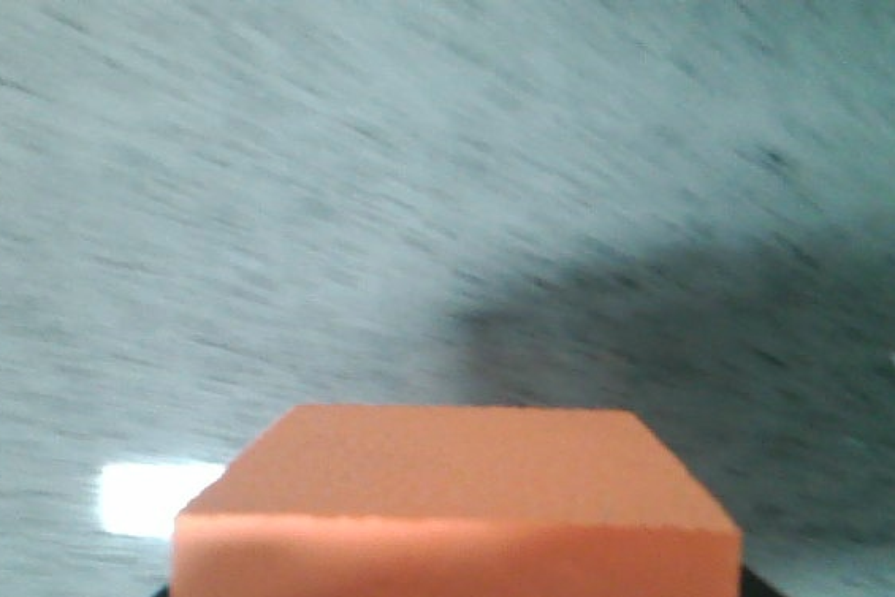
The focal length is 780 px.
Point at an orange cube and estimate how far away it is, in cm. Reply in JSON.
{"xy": [455, 578], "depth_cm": 7.6}
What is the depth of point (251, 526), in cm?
7.9
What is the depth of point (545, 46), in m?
0.17
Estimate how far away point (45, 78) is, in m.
0.18
